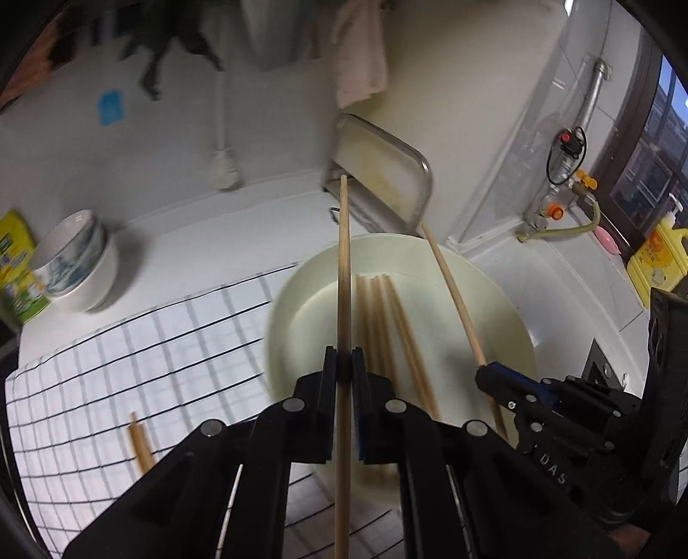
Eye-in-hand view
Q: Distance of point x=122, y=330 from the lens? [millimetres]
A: 230 millimetres.
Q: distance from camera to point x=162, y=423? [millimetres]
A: 200 millimetres.
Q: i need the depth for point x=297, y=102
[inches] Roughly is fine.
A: 13 inches.
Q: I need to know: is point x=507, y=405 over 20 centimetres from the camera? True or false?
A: False.
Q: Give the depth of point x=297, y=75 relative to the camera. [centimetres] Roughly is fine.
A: 29 centimetres.
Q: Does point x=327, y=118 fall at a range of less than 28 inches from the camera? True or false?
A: True.
